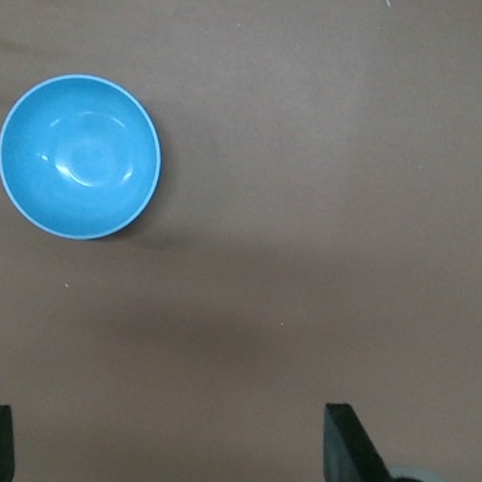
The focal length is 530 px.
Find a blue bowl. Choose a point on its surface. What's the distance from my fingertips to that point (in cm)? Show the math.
Where the fingertips would meet: at (170, 415), depth ~ 16.4 cm
Blue bowl: at (79, 142), depth ~ 47.2 cm
Ahead = object depth - fingertip depth = 47.2 - 16.4 = 30.8 cm
Right of the fingertips ~ -10.0 cm
Down from the fingertips ~ -12.8 cm
Straight-line distance = sqrt(ahead**2 + right**2 + down**2) = sqrt(30.8**2 + (-10.0)**2 + (-12.8)**2) = 34.8 cm
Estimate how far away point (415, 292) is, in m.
0.49
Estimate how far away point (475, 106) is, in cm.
47.1
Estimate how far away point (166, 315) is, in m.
0.50
